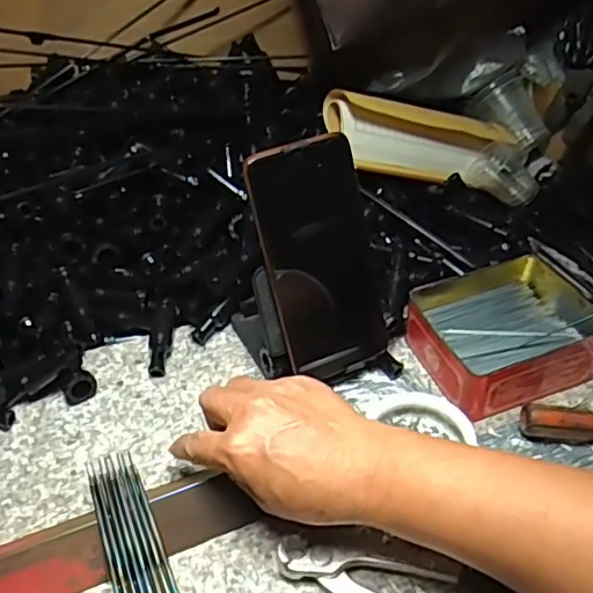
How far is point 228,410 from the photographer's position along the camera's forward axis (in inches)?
14.72

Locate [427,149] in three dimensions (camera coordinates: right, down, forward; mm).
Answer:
(130, -145, 642)

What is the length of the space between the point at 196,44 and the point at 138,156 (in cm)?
17.8

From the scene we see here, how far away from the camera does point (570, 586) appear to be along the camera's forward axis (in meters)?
0.287

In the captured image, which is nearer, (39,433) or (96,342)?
(39,433)

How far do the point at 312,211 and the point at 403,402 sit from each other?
0.149 metres

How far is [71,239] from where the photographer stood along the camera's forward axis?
52.7cm

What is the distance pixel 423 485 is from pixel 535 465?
5.6 centimetres

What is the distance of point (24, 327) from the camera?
1.668 ft

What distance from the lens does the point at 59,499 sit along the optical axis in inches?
16.87

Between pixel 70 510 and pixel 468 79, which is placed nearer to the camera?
pixel 70 510

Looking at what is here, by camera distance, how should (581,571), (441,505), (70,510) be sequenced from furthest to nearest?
(70,510)
(441,505)
(581,571)

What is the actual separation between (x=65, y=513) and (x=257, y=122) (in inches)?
15.55

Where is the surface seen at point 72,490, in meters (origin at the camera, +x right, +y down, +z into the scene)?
(-0.151, 0.131, 0.433)

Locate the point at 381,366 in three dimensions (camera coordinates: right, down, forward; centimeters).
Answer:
(6.6, 5.4, 49.8)

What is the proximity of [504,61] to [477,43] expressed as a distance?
0.035 metres

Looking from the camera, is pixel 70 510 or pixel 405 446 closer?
pixel 405 446

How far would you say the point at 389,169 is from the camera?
59.1 centimetres

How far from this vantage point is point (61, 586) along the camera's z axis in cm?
38.0

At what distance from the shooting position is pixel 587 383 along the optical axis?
1.590 feet

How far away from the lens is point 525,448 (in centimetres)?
44.4

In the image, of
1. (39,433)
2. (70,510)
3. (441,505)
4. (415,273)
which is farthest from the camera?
(415,273)

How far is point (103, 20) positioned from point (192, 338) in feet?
1.049
